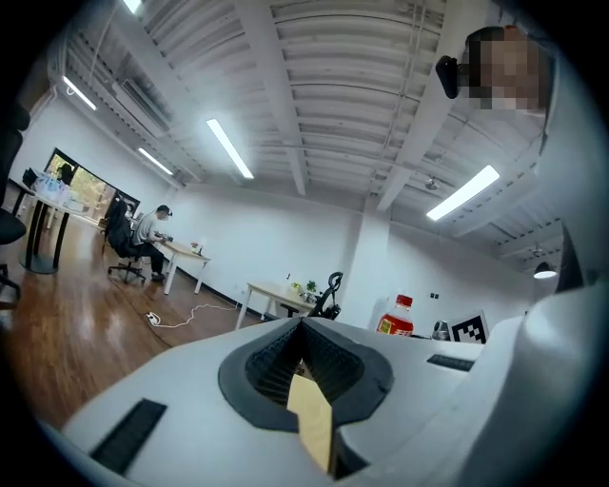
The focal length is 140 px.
1. Give me the range from the camera to the spot at pixel column 220, row 309.
A: 4.78 metres
B: 2.19 metres
B
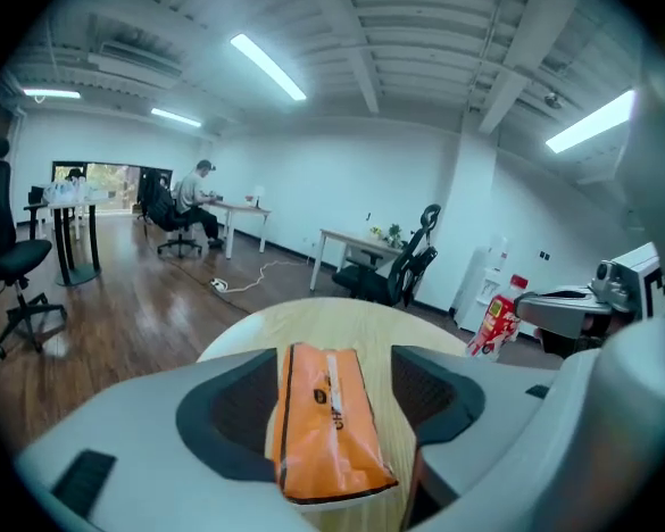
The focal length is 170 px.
2. Give me the range from the camera to the spot at pixel column 258, row 196.
A: 4.88 metres
B: 2.60 metres
C: 0.74 metres
D: 1.38 metres
B
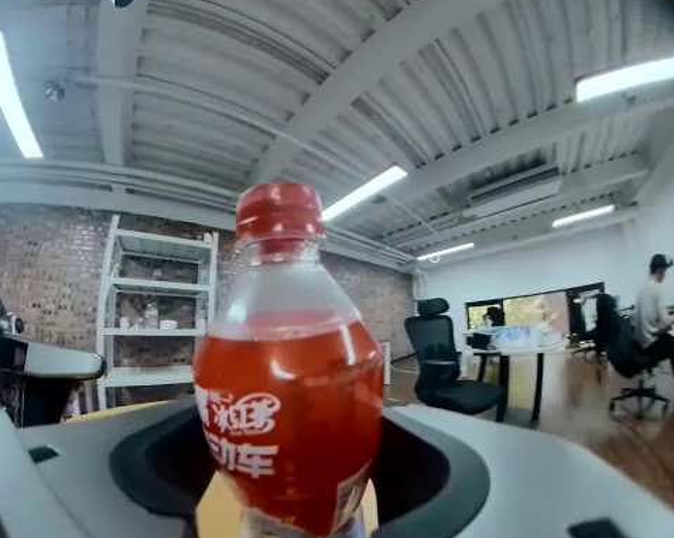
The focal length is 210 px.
3. Give me the range from the camera to the spot at pixel column 465, row 250.
A: 6.80 metres
B: 4.68 metres
C: 9.88 metres
B
